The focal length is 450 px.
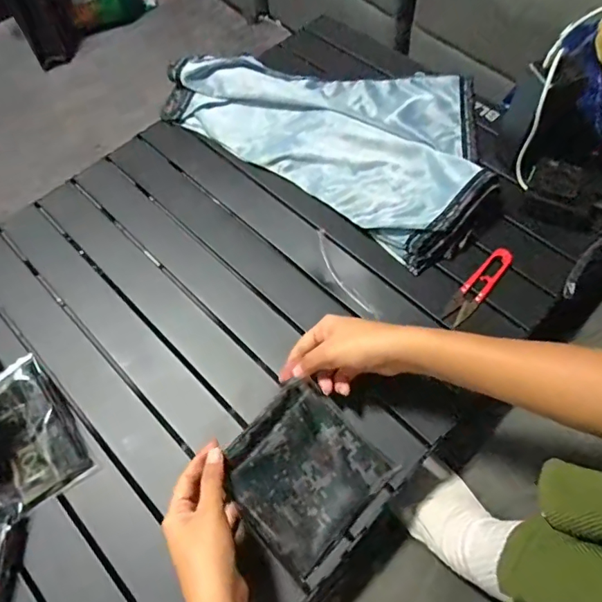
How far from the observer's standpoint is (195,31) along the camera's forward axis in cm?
147.8

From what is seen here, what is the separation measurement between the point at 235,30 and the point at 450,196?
1.237 meters

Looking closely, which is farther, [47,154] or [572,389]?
[47,154]

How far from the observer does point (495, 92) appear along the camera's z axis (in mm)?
1013

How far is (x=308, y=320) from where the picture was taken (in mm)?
532

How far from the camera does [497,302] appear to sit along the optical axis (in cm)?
53.1

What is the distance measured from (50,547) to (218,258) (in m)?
0.347

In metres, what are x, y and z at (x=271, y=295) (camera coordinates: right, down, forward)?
(-0.035, -0.007, 0.548)

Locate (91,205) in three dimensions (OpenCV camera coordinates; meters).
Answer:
(-0.286, -0.131, 0.621)

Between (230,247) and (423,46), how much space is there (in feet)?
2.696

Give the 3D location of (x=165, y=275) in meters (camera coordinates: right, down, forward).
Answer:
(-0.169, -0.032, 0.568)

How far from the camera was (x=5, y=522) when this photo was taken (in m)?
0.425

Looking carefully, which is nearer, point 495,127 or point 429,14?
point 495,127

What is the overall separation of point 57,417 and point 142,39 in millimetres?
1436

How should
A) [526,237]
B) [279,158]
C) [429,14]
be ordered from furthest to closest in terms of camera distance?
[429,14]
[279,158]
[526,237]

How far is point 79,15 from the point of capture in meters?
1.417

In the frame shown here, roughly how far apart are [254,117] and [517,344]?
497 millimetres

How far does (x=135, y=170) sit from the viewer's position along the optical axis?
25.52 inches

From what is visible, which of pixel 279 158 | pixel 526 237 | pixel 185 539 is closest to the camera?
pixel 185 539

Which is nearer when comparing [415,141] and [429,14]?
[415,141]

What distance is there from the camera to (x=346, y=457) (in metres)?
0.439

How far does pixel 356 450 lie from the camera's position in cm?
44.1

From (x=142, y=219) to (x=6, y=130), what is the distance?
3.610 ft
